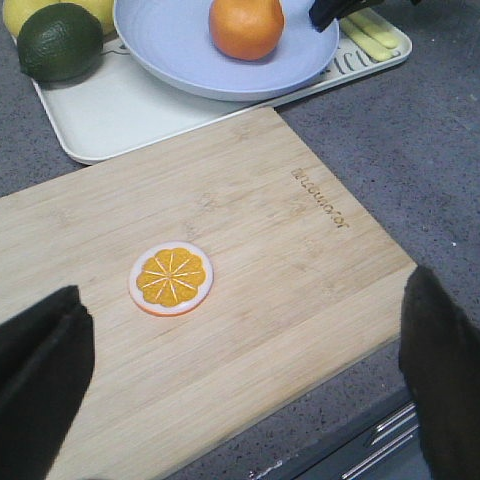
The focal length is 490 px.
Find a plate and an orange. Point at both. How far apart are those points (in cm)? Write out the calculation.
Plate: pixel (163, 32), depth ≈ 55.1 cm
Orange: pixel (245, 27), depth ≈ 47.1 cm
Gap across the image ≈ 9.7 cm
Depth gap = 55.1 − 47.1 = 8.0 cm
Distance = √(gap across the image² + depth gap²) = √(9.7² + 8.0²) = 12.6 cm
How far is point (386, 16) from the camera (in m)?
0.586
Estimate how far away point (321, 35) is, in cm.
54.0
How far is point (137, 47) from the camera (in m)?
0.499
